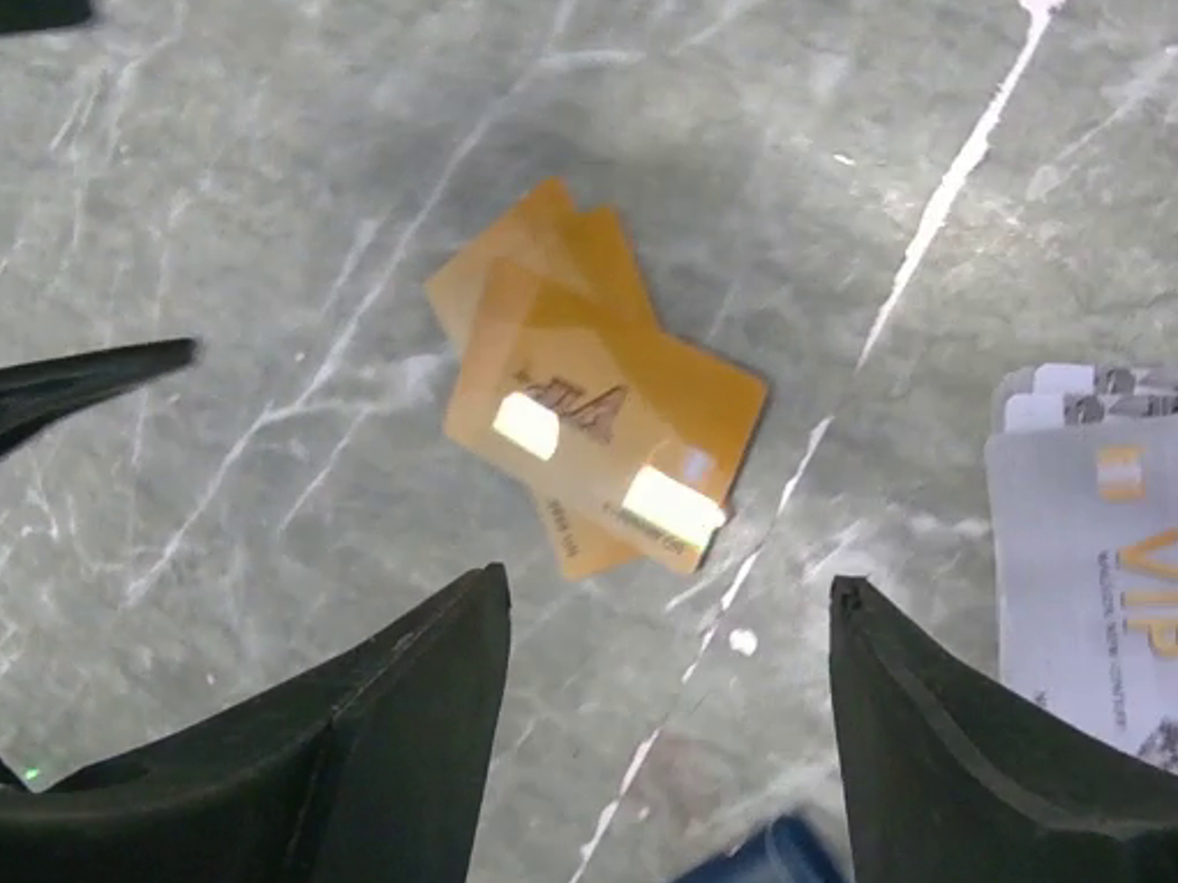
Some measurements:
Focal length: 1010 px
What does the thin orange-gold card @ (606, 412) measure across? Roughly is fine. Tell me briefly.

Around 5 cm, I'd say.

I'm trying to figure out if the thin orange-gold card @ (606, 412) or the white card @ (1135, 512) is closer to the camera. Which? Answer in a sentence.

It looks like the white card is nearer.

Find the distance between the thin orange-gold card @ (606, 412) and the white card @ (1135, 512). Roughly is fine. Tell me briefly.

Estimated: 13 cm.

